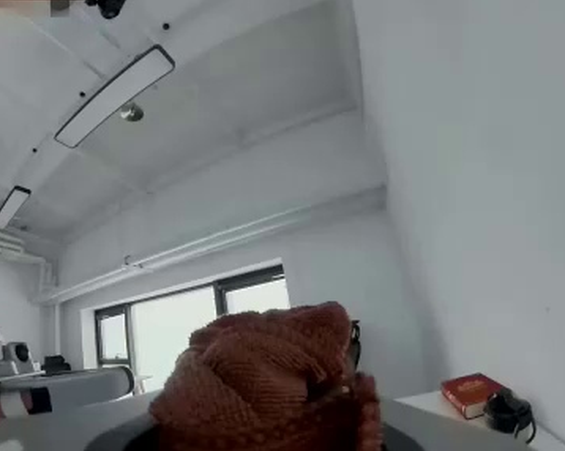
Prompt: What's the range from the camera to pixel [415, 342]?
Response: approx. 174.8 centimeters

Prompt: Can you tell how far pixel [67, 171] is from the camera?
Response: approx. 244.6 centimeters

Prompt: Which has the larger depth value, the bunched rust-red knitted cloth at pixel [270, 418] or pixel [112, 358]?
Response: pixel [112, 358]

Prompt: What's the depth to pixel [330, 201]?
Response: approx. 200.9 centimeters

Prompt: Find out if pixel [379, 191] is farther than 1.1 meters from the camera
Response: yes

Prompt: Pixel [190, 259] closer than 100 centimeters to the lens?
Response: no

